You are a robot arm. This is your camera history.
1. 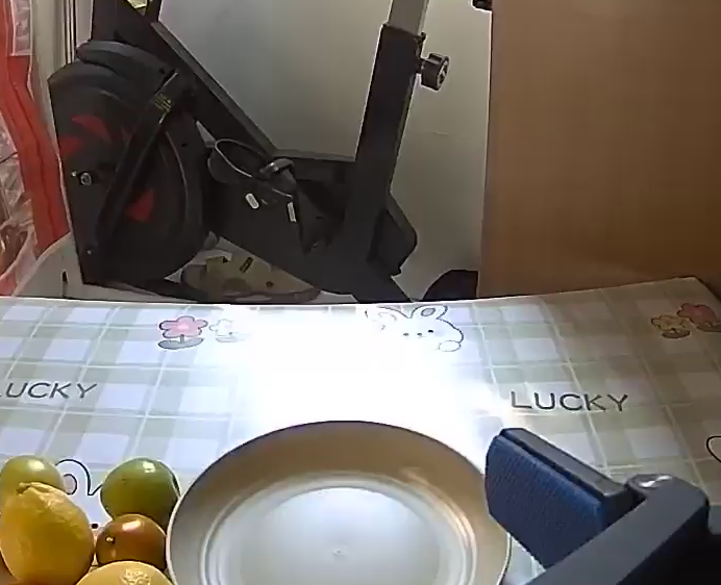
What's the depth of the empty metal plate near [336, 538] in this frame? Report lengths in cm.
~44.6 cm.
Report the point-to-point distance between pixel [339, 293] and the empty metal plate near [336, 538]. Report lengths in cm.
~90.0 cm.
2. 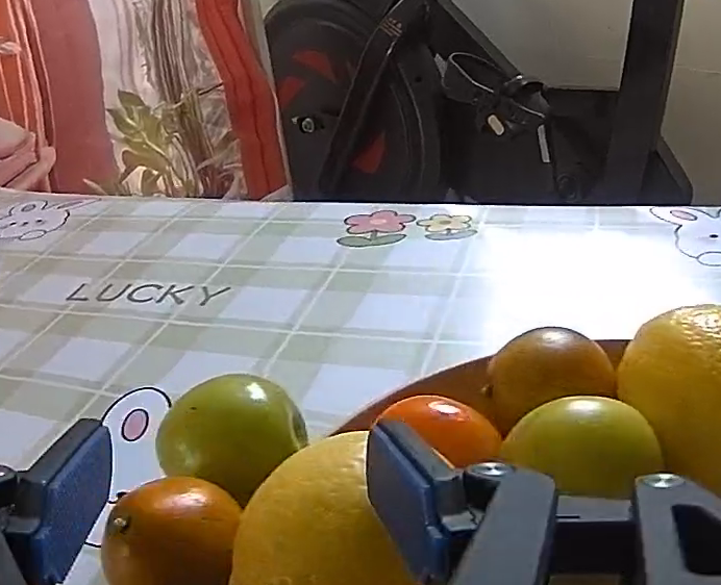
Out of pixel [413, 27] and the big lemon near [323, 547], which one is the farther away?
Pixel [413, 27].
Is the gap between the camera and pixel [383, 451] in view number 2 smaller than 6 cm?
No.
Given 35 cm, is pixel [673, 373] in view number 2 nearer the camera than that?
Yes.
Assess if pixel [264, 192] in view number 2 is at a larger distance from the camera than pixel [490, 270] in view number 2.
Yes.
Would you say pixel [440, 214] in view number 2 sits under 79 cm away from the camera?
Yes.
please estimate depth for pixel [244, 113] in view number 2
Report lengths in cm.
~118.3 cm.
